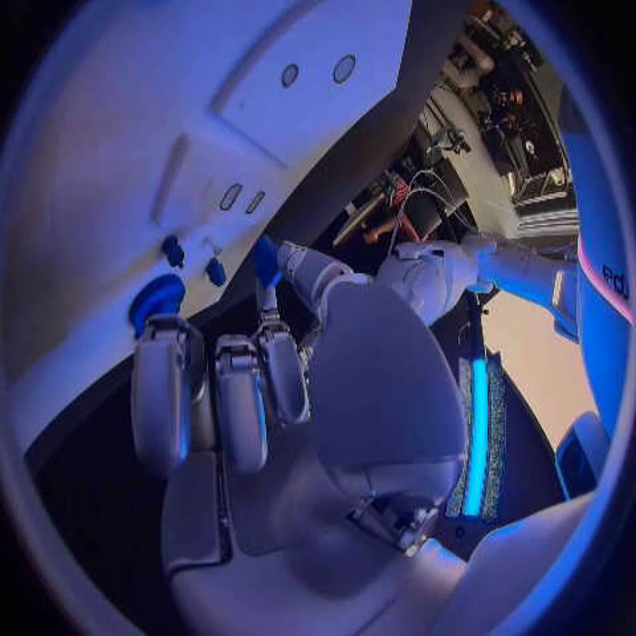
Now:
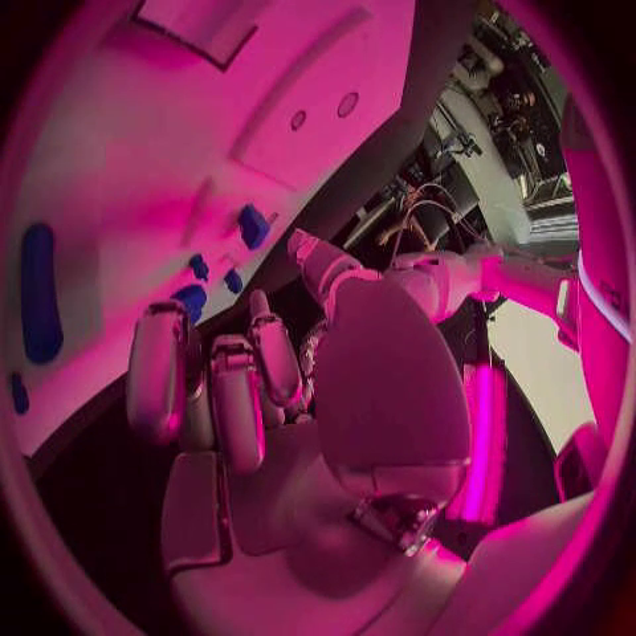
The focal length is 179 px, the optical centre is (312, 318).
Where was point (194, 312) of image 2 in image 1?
[171, 307]
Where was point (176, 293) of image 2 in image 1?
[149, 283]
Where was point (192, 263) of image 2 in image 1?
[166, 247]
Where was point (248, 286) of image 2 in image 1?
[234, 279]
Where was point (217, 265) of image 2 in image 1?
[196, 251]
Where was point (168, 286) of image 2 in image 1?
[139, 276]
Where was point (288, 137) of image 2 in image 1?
[278, 94]
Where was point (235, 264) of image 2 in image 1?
[216, 250]
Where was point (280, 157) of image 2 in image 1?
[268, 119]
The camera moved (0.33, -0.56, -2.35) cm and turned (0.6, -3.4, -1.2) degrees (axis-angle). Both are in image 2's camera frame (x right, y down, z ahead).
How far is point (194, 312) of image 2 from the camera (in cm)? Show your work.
In image 1: (171, 307)
Lens distortion: too large to triangulate
Depth by eye ≈ 17.3 cm
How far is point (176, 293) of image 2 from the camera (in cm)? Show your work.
In image 1: (149, 283)
Lens distortion: too large to triangulate
Depth by eye ≈ 14.7 cm
